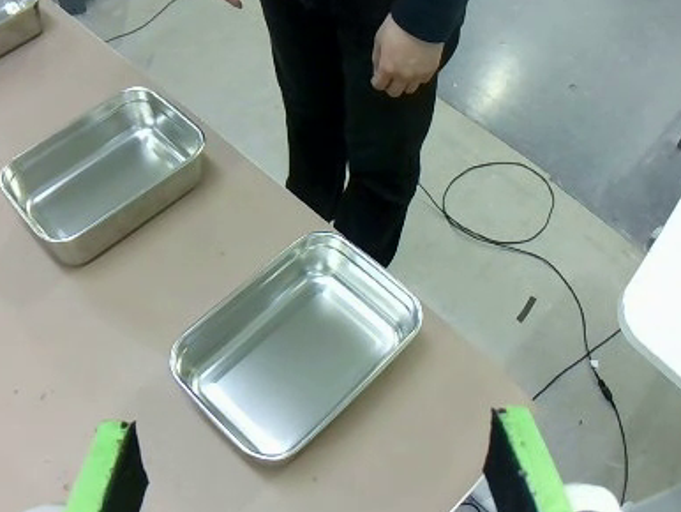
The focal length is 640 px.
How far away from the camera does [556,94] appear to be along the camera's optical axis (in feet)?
6.854

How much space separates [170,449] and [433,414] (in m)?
0.217

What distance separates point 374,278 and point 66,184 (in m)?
0.329

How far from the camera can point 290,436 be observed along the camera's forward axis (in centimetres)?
49.7

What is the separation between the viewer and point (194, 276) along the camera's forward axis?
569 millimetres

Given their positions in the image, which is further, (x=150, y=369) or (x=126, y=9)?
(x=126, y=9)

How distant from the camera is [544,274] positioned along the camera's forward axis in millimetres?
1670

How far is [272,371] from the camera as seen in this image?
1.725 feet

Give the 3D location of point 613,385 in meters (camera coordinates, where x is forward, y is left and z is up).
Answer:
(1.490, -0.690, -0.323)

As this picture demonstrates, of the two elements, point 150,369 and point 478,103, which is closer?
point 150,369

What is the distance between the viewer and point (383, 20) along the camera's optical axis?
863 millimetres

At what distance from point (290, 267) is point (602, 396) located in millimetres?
1219

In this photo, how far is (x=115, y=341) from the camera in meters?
0.526

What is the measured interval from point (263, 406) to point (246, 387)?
2.3 centimetres

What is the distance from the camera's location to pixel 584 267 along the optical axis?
169.1cm

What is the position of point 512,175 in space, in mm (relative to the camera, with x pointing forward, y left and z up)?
(1857, -517, 238)

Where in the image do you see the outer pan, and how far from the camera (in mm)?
(299, 345), 541 mm
